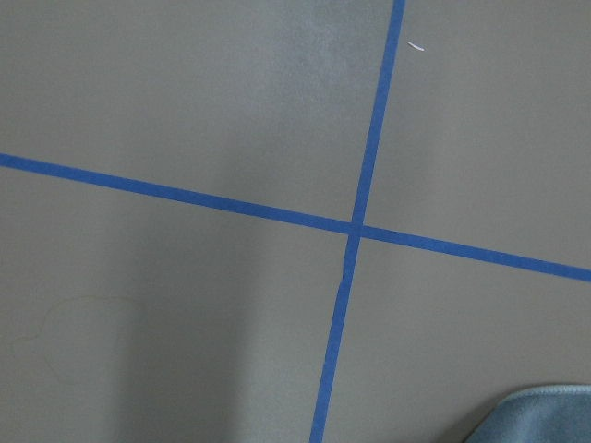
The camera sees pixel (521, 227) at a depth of 0.354 m.
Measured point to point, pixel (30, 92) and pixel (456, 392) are 0.423 m apart.
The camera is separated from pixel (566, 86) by 0.364 m.
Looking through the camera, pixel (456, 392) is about 0.343 m away.
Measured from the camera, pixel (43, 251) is 0.339 m away.
